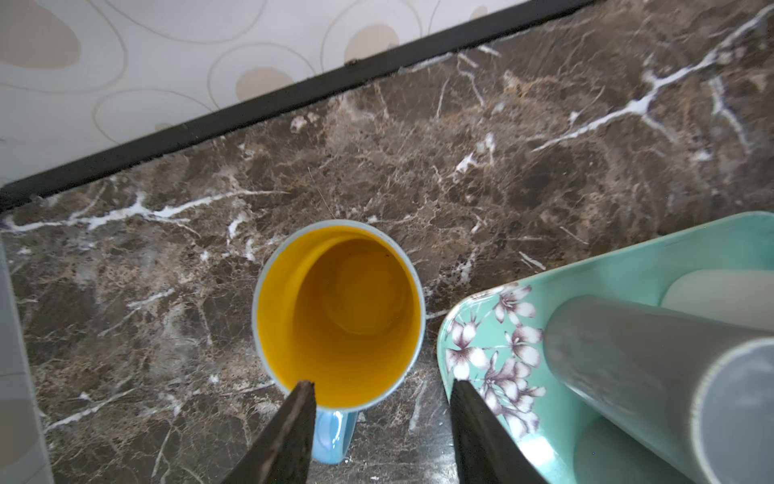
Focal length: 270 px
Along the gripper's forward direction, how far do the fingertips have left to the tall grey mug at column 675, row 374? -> 22 mm
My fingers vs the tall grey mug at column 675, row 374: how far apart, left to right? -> right: 134 mm
